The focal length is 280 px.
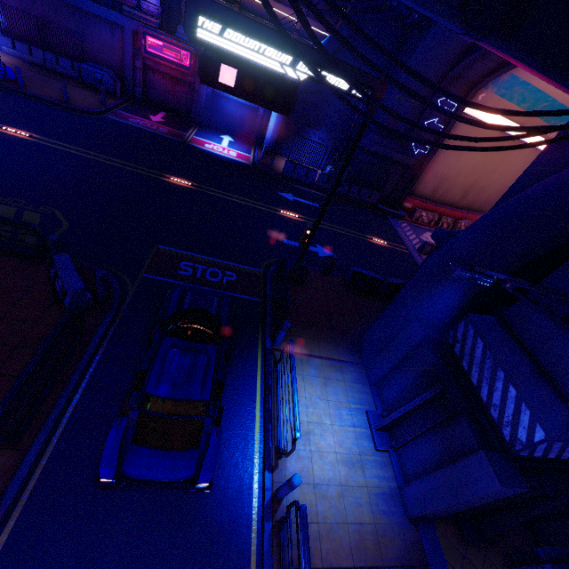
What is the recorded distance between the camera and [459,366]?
23.2ft

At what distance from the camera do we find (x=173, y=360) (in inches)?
231

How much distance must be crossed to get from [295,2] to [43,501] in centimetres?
988

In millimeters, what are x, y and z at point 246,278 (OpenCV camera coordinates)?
(-1513, -231, 11391)

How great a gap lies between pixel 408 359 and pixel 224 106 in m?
24.2

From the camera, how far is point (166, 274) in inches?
398

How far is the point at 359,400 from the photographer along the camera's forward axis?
8742mm

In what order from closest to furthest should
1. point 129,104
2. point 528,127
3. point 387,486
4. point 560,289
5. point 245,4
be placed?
1. point 560,289
2. point 528,127
3. point 387,486
4. point 129,104
5. point 245,4

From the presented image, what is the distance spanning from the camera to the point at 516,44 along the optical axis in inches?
203

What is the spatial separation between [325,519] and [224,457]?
8.46 feet

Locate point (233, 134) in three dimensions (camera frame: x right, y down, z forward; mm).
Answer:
(-4374, -12819, 24344)

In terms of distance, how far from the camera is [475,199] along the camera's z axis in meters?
26.2

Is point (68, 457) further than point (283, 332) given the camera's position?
No

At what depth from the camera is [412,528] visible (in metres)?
6.65

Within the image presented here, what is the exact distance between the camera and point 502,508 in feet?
21.7

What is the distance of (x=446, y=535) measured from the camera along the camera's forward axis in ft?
22.2

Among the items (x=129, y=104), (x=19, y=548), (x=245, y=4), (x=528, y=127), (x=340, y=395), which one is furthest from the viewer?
(x=245, y=4)

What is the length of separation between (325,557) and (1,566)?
553 cm

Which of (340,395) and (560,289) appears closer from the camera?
(560,289)

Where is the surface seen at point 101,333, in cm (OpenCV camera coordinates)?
(-484, 131, 754)

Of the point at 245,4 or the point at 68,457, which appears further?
the point at 245,4

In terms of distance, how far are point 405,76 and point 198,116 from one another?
15.5 meters

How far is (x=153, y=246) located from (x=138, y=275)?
1.70 m
